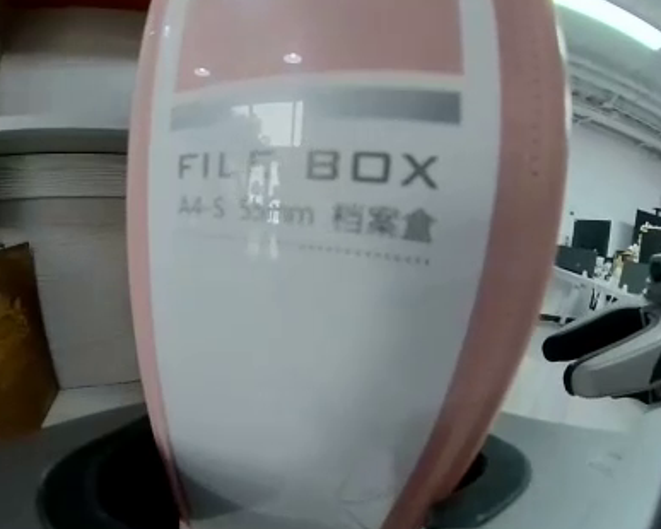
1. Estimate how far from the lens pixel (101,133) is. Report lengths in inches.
Pixel (101,133) sits about 6.3in away.
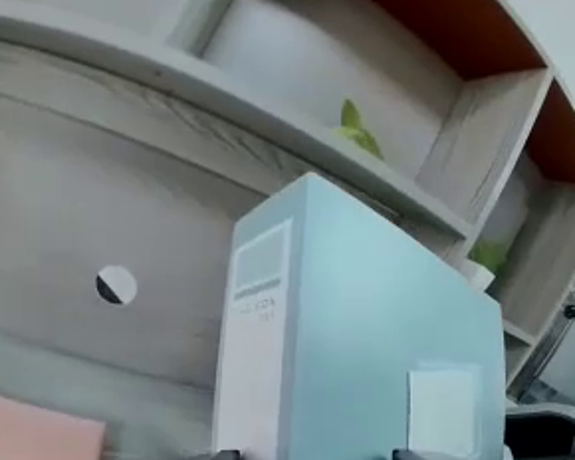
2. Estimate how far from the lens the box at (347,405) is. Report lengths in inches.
The box at (347,405) sits about 3.1in away.
